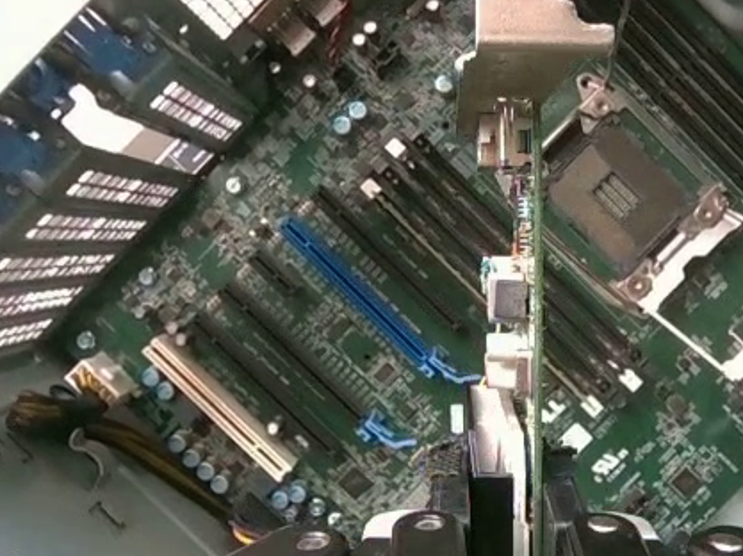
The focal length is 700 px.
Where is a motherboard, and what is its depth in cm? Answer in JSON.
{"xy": [310, 291], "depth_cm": 32.6}
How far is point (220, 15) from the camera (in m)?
0.267
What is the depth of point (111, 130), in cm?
22.7
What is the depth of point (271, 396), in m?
0.325
